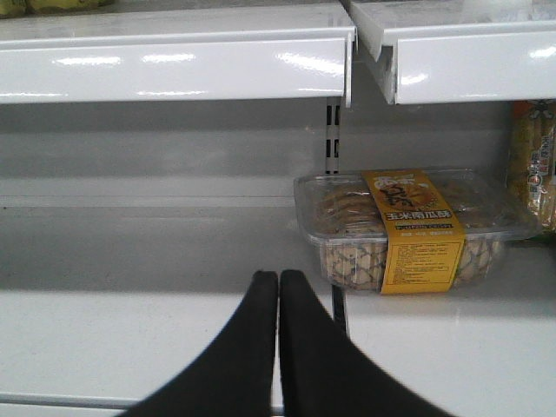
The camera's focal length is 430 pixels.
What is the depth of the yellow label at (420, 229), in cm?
41.8
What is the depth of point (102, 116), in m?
0.622
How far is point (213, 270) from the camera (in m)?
0.521
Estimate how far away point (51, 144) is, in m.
0.651
